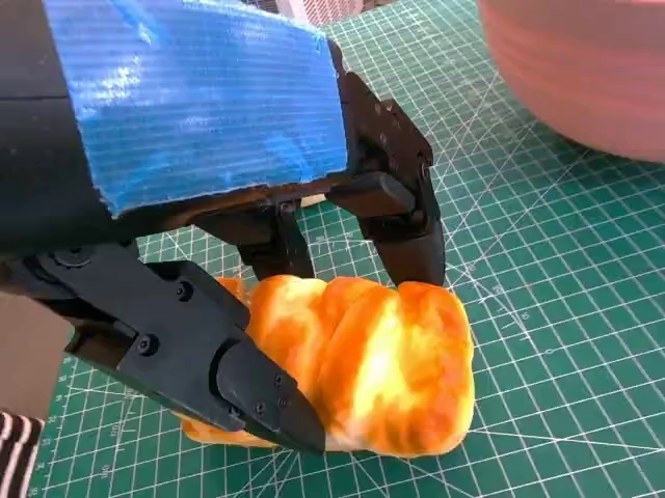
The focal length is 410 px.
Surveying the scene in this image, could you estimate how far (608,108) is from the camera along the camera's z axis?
0.474 ft

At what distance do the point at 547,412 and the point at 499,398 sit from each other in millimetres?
16

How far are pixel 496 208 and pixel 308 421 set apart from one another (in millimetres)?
141

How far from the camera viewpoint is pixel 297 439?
0.107 metres

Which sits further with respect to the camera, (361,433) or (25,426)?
(25,426)

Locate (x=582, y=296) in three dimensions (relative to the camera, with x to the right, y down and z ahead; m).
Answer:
(0.100, 0.018, 0.161)

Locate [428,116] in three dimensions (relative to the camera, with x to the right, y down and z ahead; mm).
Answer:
(61, -85, 256)

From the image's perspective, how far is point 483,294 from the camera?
6.78 inches

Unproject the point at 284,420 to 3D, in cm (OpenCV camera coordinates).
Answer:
(-1.2, 4.2, 10.1)

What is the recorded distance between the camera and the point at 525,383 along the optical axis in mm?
146

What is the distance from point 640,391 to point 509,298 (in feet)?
0.172

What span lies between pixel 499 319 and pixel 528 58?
102 millimetres

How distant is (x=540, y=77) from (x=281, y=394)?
15.1 cm

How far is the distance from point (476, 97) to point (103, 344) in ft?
0.833

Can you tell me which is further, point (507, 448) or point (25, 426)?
point (25, 426)

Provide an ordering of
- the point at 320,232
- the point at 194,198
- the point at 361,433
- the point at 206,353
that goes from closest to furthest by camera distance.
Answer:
1. the point at 194,198
2. the point at 206,353
3. the point at 361,433
4. the point at 320,232

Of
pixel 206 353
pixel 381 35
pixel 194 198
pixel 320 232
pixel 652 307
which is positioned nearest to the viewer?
pixel 194 198

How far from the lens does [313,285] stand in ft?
0.457

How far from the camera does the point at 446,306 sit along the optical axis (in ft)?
0.435

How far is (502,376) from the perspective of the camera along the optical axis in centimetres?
15.0

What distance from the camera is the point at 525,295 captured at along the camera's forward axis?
0.549 ft

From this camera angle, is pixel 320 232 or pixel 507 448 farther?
pixel 320 232

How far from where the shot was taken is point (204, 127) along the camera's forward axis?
0.199ft
